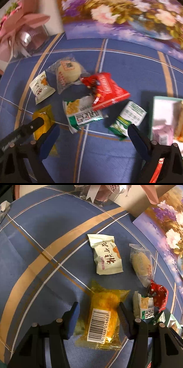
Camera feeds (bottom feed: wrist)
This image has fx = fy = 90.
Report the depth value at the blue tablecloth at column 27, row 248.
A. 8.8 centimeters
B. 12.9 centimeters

B. 12.9 centimeters

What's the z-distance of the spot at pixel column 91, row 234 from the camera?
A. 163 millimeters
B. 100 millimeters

A. 163 millimeters

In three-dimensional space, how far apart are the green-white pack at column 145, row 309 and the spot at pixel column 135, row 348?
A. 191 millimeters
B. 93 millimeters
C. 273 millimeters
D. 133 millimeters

D. 133 millimeters

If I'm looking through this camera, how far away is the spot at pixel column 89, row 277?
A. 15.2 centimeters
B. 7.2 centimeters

A. 15.2 centimeters

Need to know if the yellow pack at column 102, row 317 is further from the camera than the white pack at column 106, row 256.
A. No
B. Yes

A. No

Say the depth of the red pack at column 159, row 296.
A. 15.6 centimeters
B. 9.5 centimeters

A. 15.6 centimeters

